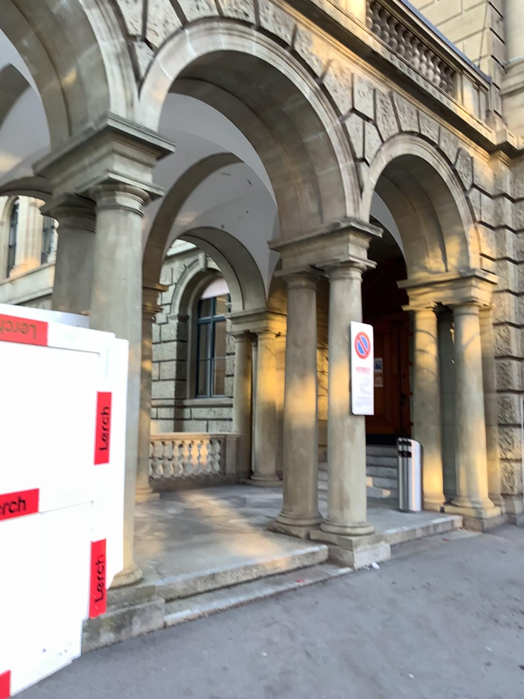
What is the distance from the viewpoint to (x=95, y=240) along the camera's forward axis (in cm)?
450

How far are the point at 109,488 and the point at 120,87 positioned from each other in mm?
3066

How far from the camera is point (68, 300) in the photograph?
4789 mm

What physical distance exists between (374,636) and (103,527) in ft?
6.66

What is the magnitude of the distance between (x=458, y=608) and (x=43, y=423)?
345cm

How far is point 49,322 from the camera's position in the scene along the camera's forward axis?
3686mm

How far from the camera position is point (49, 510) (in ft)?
11.6

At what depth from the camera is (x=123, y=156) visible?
14.8 feet

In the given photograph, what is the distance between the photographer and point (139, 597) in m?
4.17

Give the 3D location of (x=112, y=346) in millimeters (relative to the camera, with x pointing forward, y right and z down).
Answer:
(4094, -1051, 34)

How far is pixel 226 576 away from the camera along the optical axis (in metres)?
4.86

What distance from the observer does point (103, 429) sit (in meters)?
4.00

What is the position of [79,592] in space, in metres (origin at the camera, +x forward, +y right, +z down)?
(3.80, -1.19, 1.64)

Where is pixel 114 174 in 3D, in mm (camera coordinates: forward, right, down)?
(4453, -1122, -1281)

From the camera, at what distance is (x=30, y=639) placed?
11.2 feet

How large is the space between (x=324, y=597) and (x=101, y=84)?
14.8 feet

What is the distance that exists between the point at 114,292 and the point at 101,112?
1.46 metres
